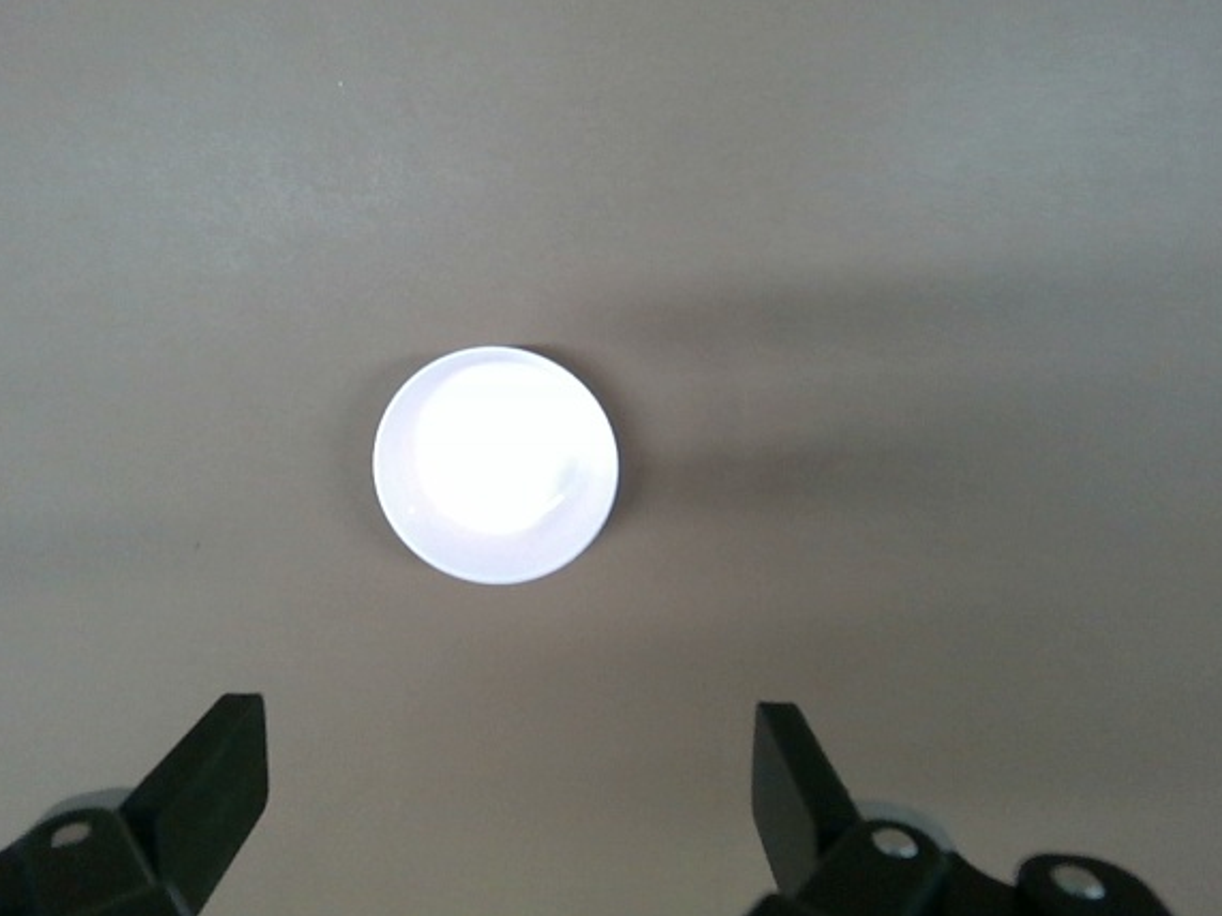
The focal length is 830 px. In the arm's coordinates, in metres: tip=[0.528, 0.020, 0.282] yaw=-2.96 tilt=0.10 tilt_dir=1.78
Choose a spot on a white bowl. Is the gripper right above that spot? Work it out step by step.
White bowl: pixel (497, 452)
Spot straight below the gripper: (541, 453)
Gap right in the picture: about -0.023 m
Gap up in the picture: about 0.001 m
Picture right, in the arm's axes = (cos(yaw), sin(yaw)) = (cos(-2.96), sin(-2.96)) = (-0.984, -0.181)
Picture up, in the arm's axes = (-sin(yaw), cos(yaw)) = (0.181, -0.984)
Move = gap right * picture right + gap up * picture up = -0.023 * (-0.984, -0.181) + 0.001 * (0.181, -0.984) = (0.023, 0.003) m
New position = tip + move = (0.528, 0.020) + (0.023, 0.003) = (0.551, 0.023) m
Distance to move = sqrt(0.023^2 + 0.003^2) = 0.023 m
Lined up (within 0.02 m)? 0.023 >= 0.02, so no
